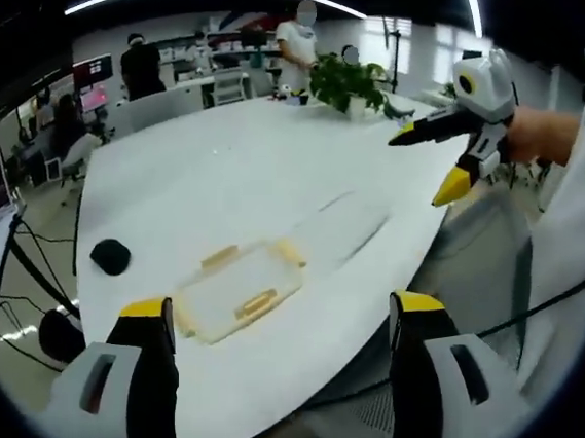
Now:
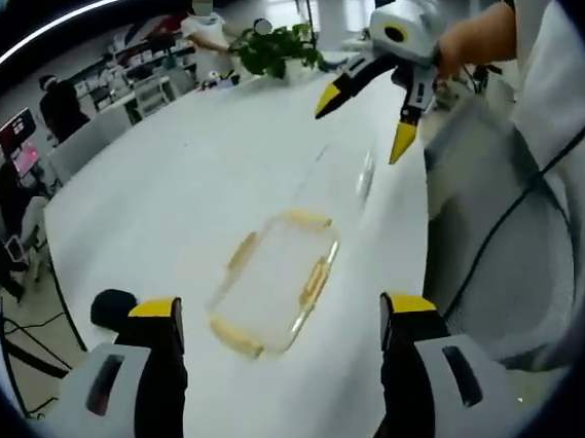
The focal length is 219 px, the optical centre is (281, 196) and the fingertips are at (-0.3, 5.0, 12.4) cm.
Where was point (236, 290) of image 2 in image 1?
[203, 285]
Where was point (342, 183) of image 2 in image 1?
[336, 237]
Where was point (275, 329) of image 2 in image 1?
[212, 325]
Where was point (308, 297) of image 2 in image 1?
[245, 315]
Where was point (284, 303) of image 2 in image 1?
[225, 310]
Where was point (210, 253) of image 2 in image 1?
[200, 247]
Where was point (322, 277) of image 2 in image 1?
[266, 305]
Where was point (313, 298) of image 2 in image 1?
[250, 317]
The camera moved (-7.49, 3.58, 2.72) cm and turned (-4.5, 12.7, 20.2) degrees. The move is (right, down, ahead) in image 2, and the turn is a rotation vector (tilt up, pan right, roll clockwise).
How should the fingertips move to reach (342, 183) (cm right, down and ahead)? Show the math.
In image 1: (336, 237)
Lens distortion: small
With the camera's turn undone = (336, 237) rotated by (4.5, -12.7, -20.2) degrees = (294, 206)
Disparity in x = 294 - 342 = -48 px
Pixels from centre = 294 - 281 = 13 px
Depth = (focal length * move right - pixels from centre * move ahead) / disparity = (219 * (-7.49) - 13 * 2.72) / (-48) = (-1640.31 - 35.36) / (-48) = -1675.67 / (-48) = 34.9 cm
Right of the camera ≈ 10.2 cm
Down from the camera ≈ -2.2 cm
Offset = (right, down, depth) - fingertips = (10.2, -2.2, 34.9) - (-0.3, 5.0, 12.4) = (10.5, -7.2, 22.5) cm
If I closed now, would that point be between the fingertips? no
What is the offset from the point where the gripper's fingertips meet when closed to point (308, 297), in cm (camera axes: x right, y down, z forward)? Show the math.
In image 1: (245, 315)
Lens distortion: large, but it has little effect on this depth
With the camera's turn undone = (245, 315) rotated by (4.5, -12.7, -20.2) degrees = (238, 311)
Disparity in x = 238 - 308 = -70 px
Pixels from centre = 238 - 281 = -43 px
Depth = (focal length * move right - pixels from centre * move ahead) / disparity = (219 * (-7.49) - (-43) * 2.72) / (-70) = (-1640.31 - (-116.96)) / (-70) = -1523.35 / (-70) = 21.8 cm
Right of the camera ≈ 3.0 cm
Down from the camera ≈ 11.0 cm
Offset = (right, down, depth) - fingertips = (3.0, 11.0, 21.8) - (-0.3, 5.0, 12.4) = (3.3, 6.0, 9.4) cm
If I closed now, would that point be between the fingertips? no
